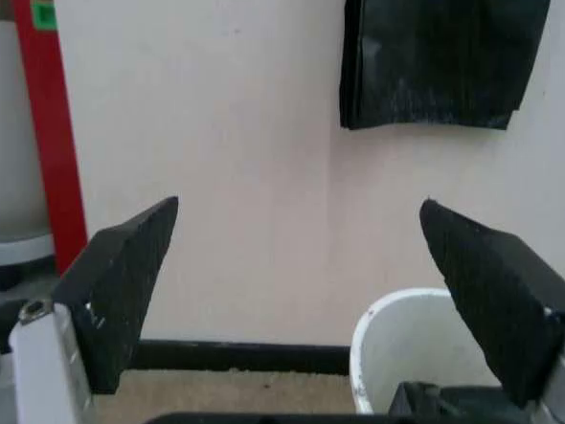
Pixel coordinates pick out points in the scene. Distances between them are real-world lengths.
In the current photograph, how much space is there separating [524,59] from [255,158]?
42.3cm

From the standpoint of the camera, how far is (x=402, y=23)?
1.392ft

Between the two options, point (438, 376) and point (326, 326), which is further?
point (326, 326)

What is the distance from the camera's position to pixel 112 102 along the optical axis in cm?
48.6

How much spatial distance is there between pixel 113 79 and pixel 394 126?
456 millimetres

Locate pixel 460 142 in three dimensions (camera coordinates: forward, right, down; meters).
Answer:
(0.529, 0.298, -0.088)

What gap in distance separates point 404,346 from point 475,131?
1.019 feet

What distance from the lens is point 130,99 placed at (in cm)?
48.6

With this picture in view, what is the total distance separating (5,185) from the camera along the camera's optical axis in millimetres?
675

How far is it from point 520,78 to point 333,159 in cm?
29.3

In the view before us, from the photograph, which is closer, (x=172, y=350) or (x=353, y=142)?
(x=353, y=142)

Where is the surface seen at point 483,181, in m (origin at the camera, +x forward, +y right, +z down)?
(0.549, 0.349, -0.040)

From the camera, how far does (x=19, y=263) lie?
30.06 inches

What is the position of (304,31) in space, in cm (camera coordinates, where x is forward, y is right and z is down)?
(46.9, 3.2, -20.5)

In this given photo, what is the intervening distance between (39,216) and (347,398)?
782 mm

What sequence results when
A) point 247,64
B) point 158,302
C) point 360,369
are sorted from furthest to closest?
point 158,302, point 247,64, point 360,369

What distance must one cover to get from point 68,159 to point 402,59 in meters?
0.658

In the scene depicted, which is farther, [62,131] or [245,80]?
[62,131]

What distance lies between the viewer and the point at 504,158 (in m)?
0.539

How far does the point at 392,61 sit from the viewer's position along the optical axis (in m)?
0.439

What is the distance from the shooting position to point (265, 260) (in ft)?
1.902

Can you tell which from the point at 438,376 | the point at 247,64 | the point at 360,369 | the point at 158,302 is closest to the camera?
the point at 360,369

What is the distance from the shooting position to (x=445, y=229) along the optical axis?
4.39 inches
